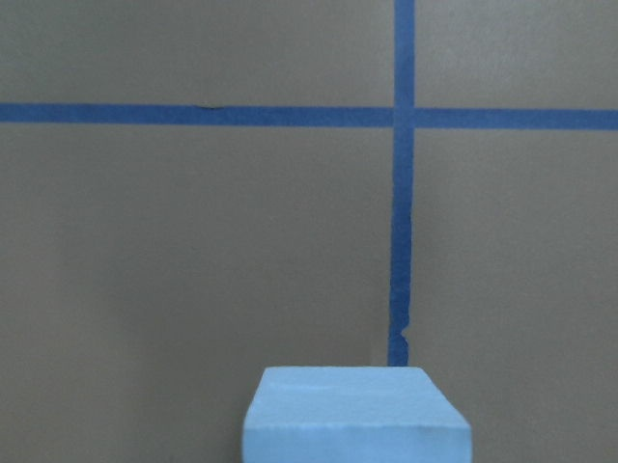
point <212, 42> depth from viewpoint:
22 cm
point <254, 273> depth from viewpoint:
21 cm
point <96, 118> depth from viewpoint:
22 cm
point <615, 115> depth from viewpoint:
21 cm
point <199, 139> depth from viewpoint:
22 cm
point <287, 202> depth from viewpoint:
22 cm
